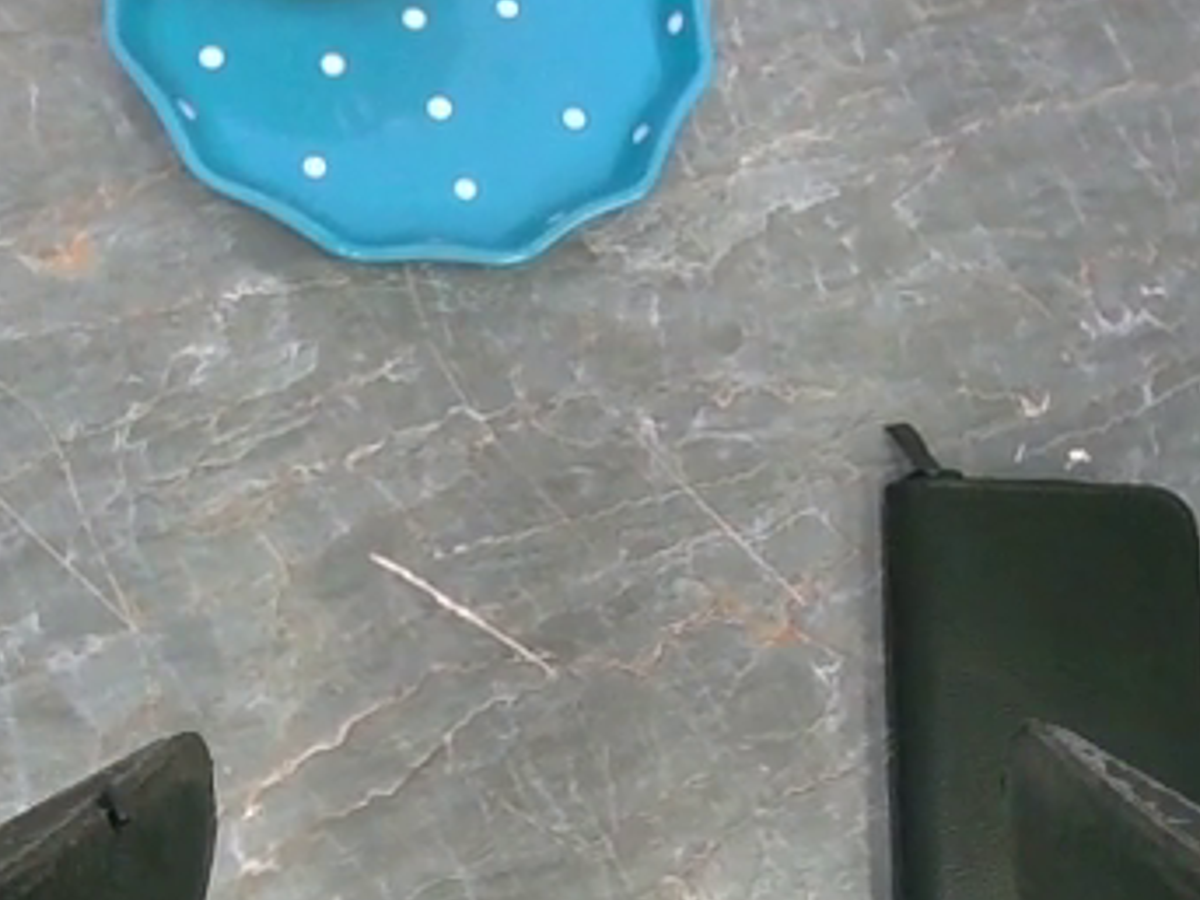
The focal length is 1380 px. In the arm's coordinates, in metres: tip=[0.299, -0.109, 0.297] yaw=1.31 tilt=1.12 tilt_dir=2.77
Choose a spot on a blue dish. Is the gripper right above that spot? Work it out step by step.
Blue dish: pixel (453, 110)
Where the gripper would land: (416, 864)
Error right in the image ≈ 0.004 m
Error up in the image ≈ 0.245 m
Image right, in the arm's axes = (cos(yaw), sin(yaw)) = (cos(1.31), sin(1.31)) = (0.258, 0.966)
Image up, in the arm's axes = (-sin(yaw), cos(yaw)) = (-0.966, 0.258)
Move = error right × image right + error up × image up = 0.004 × (0.258, 0.966) + 0.245 × (-0.966, 0.258) = (-0.236, 0.067) m
Goal = tip + move = (0.299, -0.109) + (-0.236, 0.067) = (0.063, -0.042) m
Length of the move = √((-0.236)² + 0.067²) = 0.245 m
Lined up (within 0.02 m)? 0.245 ≥ 0.02, so no
